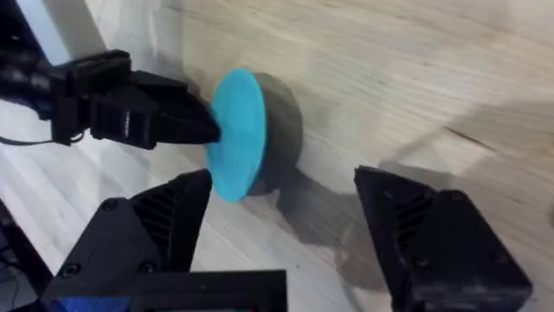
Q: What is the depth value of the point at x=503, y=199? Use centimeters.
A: 19.8 cm.
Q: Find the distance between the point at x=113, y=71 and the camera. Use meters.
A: 0.275 m.
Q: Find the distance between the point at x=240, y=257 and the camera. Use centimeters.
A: 30.6 cm.
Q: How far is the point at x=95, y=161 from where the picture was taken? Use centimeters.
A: 43.8 cm.
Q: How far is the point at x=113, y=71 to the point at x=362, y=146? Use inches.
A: 8.7 in.
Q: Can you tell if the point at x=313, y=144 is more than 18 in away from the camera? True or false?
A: False.
